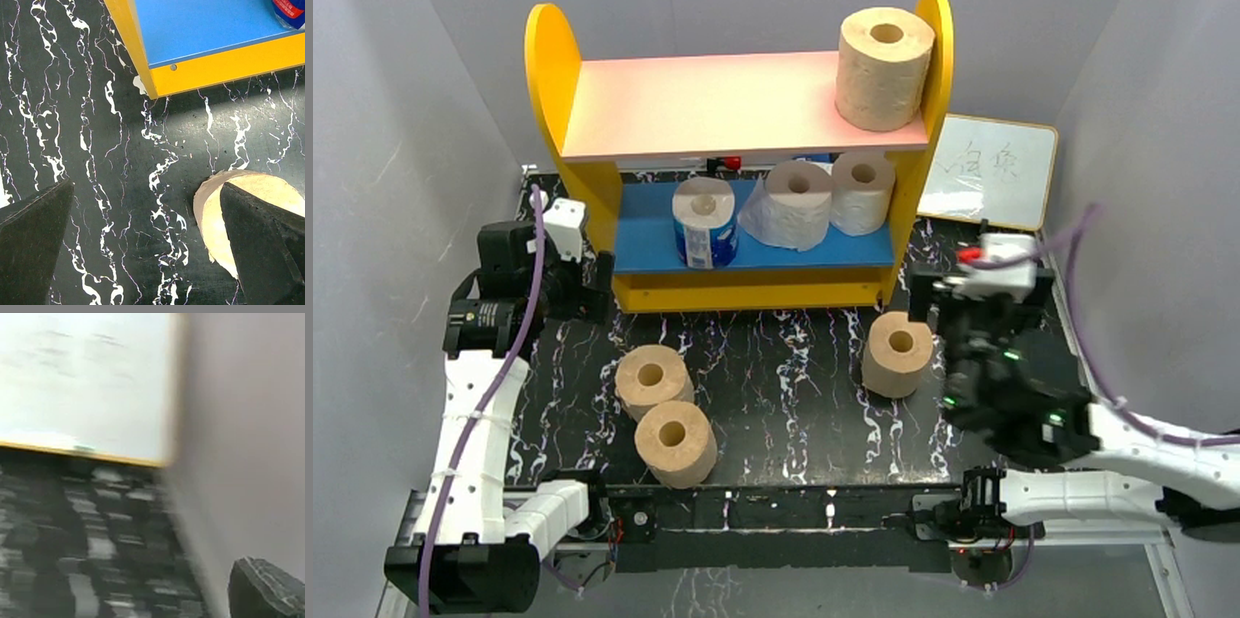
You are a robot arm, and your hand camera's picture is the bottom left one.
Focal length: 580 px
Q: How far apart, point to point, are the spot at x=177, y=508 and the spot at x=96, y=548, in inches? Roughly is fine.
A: 5
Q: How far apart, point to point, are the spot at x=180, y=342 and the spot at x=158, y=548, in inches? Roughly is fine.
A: 10
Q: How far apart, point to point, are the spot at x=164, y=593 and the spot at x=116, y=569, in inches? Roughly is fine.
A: 2
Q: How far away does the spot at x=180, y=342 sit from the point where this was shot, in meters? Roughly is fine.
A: 0.75
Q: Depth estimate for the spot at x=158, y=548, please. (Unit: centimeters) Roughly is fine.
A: 66
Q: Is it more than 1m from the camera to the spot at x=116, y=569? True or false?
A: False
